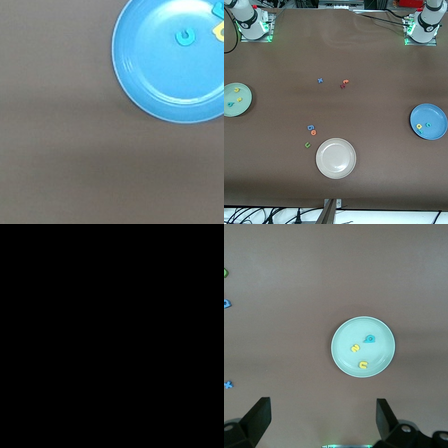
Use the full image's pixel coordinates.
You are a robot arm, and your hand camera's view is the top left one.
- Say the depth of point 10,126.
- It's 24.9 inches away.
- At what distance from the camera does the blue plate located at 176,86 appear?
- Around 23.4 inches.
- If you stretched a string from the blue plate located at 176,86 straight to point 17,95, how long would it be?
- The distance is about 8.7 inches.
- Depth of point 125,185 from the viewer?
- Depth: 25.2 inches.
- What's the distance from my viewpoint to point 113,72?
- Approximately 23.7 inches.
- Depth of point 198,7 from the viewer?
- Its depth is about 22.3 inches.
